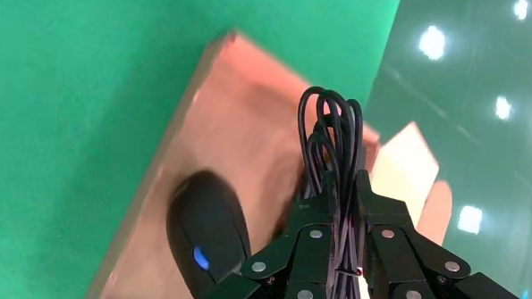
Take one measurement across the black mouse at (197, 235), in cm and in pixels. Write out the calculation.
Real span ≈ 5.8 cm
Edges: (171, 248), (242, 214)
Span in the image = √((242 − 171)² + (248 − 214)²) = 79 px
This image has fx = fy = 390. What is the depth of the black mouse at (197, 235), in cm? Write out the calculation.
Distance = focal length × real span ÷ span in the image = 390 × 5.8 ÷ 79 = 28.6 cm
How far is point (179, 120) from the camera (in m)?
0.295
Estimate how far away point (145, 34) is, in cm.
29.2
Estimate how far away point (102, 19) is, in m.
0.274
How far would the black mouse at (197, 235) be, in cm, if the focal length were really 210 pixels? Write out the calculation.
Distance = focal length × real span ÷ span in the image = 210 × 5.8 ÷ 79 = 15.4 cm
